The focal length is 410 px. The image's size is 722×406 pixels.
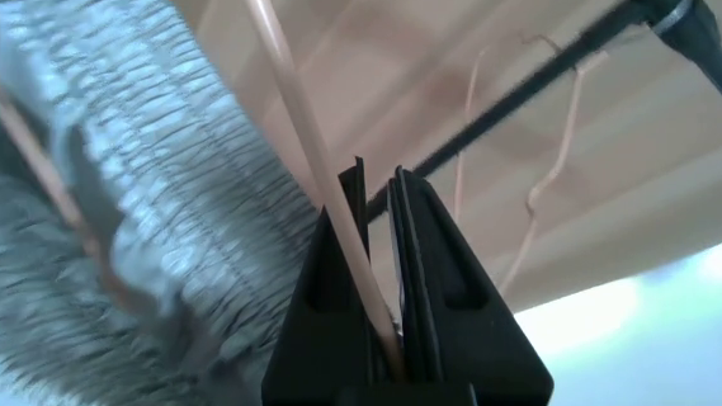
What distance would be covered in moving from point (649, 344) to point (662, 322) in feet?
0.181

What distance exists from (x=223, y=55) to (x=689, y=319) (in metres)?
1.032

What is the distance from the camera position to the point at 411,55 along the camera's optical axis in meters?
0.733

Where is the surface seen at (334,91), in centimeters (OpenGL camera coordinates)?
(-5.3, 21.8, -80.5)

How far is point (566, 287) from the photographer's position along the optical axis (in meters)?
0.962

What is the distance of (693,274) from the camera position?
803 millimetres

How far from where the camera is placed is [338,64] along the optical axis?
0.757m

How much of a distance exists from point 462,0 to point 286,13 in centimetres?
28.6

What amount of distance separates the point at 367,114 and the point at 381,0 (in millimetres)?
242

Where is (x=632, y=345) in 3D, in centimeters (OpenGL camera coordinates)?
(58.3, -30.7, -89.4)

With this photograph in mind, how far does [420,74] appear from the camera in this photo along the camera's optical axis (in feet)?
2.474

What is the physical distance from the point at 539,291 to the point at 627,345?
0.666 feet

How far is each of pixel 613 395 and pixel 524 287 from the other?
0.288 m

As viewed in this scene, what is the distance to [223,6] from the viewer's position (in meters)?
0.667

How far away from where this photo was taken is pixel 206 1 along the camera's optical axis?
0.665m

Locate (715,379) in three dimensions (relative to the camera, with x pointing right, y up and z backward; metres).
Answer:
(0.683, -0.342, -0.808)

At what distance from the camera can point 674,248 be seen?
79.8 cm

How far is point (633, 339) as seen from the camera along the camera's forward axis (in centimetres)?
89.2

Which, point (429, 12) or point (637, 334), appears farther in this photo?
point (637, 334)
